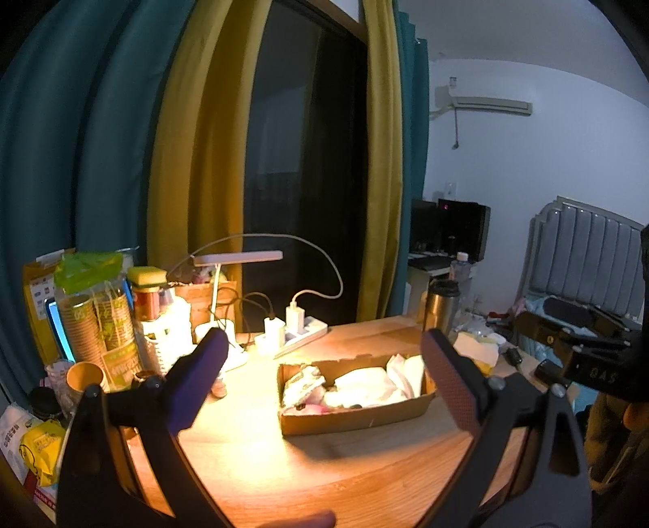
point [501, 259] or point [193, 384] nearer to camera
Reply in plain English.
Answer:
Comparing how far point [501, 259] and point [193, 384] are from the camera, the nearer is point [193, 384].
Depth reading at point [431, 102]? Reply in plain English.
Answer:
Looking through the camera, point [431, 102] is about 186.3 cm away.
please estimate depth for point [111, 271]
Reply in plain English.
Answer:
Measured from the camera, point [111, 271] is 29.9 cm away.
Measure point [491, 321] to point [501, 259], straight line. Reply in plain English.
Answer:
Measured point to point, point [491, 321] and point [501, 259] are 56.6 cm apart.
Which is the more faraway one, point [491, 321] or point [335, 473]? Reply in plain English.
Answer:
Depth comparison of point [491, 321] and point [335, 473]: the farther is point [491, 321].
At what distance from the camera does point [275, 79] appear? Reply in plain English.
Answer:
Point [275, 79] lies at roughly 98.5 cm from the camera.
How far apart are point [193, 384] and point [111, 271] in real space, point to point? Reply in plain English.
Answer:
A string stretched from point [193, 384] to point [111, 271] would measure 37.5 cm.
